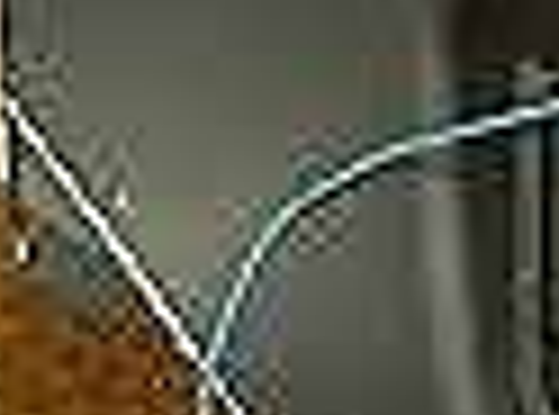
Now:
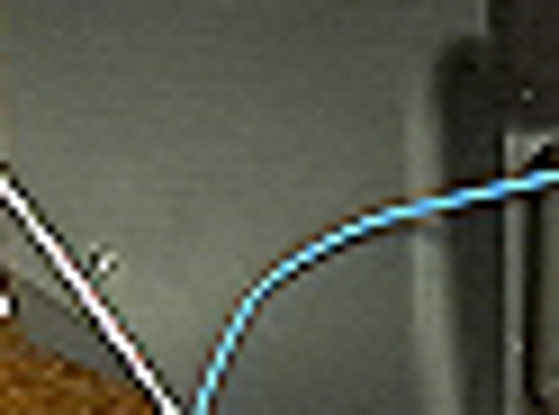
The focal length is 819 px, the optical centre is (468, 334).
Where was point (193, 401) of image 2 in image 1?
[211, 335]
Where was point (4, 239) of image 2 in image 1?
[22, 176]
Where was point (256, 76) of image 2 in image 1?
[269, 10]
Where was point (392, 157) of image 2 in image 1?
[404, 91]
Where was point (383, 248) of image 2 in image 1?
[392, 183]
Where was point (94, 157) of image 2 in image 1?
[108, 92]
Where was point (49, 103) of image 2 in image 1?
[63, 37]
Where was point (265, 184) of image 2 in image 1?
[279, 120]
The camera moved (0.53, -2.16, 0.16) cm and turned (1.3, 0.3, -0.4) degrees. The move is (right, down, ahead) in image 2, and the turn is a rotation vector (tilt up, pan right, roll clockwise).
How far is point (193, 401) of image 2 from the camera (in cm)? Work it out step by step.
Same point in image 1: (211, 335)
Lens distortion: small
With the camera's turn undone = (211, 335) rotated by (-1.3, -0.3, 0.4) degrees = (206, 352)
Parallax in y = 352 - 401 = -49 px
Pixels from centre = 352 - 334 = 18 px
Depth = (focal length × move down - pixels from centre × move ahead) / parallax = (819 × (-2.16) - 18 × 0.16) / (-49) = (-1769.04 - 2.88) / (-49) = -1771.92 / (-49) = 36.2 cm
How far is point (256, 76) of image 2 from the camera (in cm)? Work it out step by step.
Same point in image 1: (269, 10)
Lens distortion: small
With the camera's turn undone = (269, 10) rotated by (-1.3, -0.3, 0.4) degrees = (268, 30)
Parallax in y = 30 - 76 = -46 px
Pixels from centre = 30 - 334 = -304 px
Depth = (focal length × move down - pixels from centre × move ahead) / parallax = (819 × (-2.16) - (-304) × 0.16) / (-46) = (-1769.04 - (-48.64)) / (-46) = -1720.4 / (-46) = 37.4 cm
